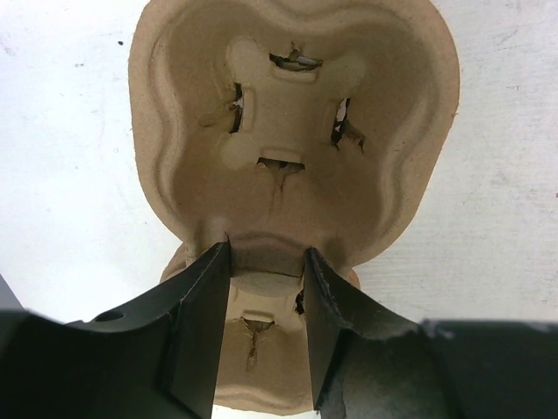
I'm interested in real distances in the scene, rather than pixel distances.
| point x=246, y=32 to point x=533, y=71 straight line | 5.3 inches |
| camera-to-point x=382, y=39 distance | 4.1 inches |
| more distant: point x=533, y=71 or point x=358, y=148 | Point x=533, y=71 |
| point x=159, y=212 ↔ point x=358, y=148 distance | 3.2 inches |
